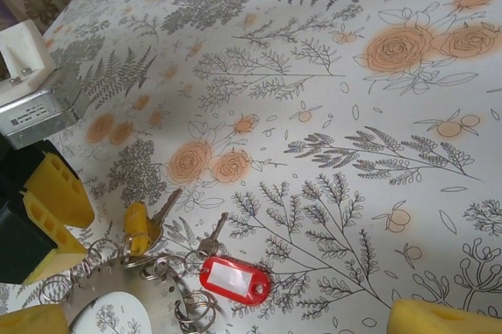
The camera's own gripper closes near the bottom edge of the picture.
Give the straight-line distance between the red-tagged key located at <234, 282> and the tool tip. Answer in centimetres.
~11.8 cm
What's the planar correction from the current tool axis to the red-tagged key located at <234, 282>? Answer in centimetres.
right: 0.6 cm, down: 6.9 cm
